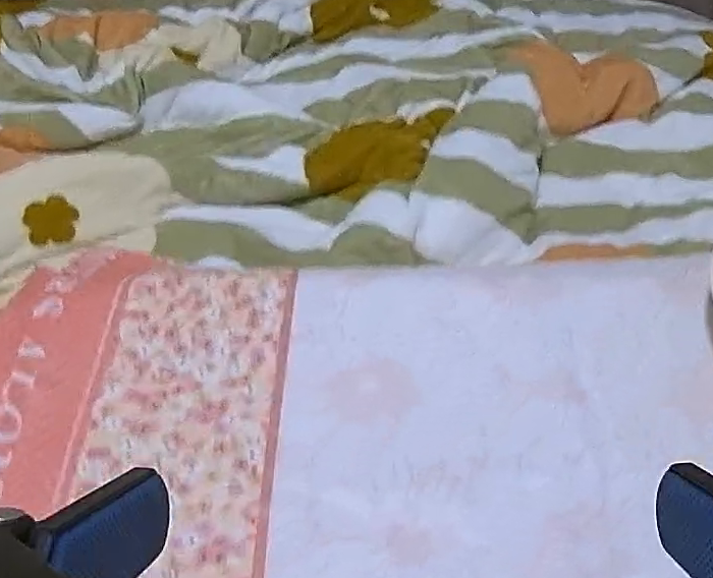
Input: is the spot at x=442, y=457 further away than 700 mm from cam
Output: no
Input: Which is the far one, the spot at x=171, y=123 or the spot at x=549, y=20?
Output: the spot at x=549, y=20
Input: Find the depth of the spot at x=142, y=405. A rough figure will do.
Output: around 410 mm
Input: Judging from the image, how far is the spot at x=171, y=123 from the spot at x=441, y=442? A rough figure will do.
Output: around 742 mm
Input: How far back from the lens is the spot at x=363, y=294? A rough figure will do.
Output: around 471 mm
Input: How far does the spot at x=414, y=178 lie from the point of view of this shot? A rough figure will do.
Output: around 819 mm
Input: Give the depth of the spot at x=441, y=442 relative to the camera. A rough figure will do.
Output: around 387 mm
